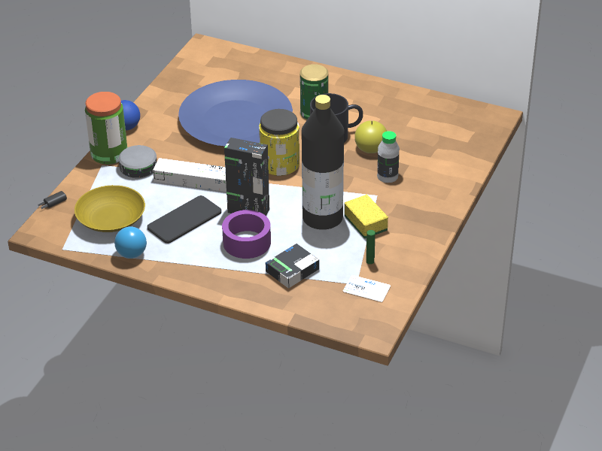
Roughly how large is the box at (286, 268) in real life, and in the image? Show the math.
Actual size: about 9.3 cm
Edges: (273, 277), (310, 254)
Size in pixels = sqrt((310 - 273)^2 + (277 - 254)^2) = 44 px
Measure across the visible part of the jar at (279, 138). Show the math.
Actual size: about 14.8 cm
Edges: (279, 109), (279, 175)
Size in pixels = 175 - 109 = 66 px
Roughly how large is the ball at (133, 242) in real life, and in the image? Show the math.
Actual size: about 6.5 cm
Edges: (114, 242), (146, 242)
Size in pixels = 146 - 114 = 32 px
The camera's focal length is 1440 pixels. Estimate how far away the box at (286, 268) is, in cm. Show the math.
Depth = focal length * actual size / size in pixels = 1440 * 9.3 / 44 = 304.4 cm
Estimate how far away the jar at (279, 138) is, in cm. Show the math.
Depth = focal length * actual size / size in pixels = 1440 * 14.8 / 66 = 322.9 cm
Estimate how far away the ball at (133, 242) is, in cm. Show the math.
Depth = focal length * actual size / size in pixels = 1440 * 6.5 / 32 = 292.5 cm
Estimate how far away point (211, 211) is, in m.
3.130
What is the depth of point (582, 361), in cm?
392.2
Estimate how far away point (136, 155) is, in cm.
324.1
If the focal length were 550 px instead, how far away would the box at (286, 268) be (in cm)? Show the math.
Depth = focal length * actual size / size in pixels = 550 * 9.3 / 44 = 116.2 cm
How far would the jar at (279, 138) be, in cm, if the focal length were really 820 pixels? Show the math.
Depth = focal length * actual size / size in pixels = 820 * 14.8 / 66 = 183.9 cm
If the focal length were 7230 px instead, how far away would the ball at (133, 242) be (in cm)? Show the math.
Depth = focal length * actual size / size in pixels = 7230 * 6.5 / 32 = 1468.6 cm
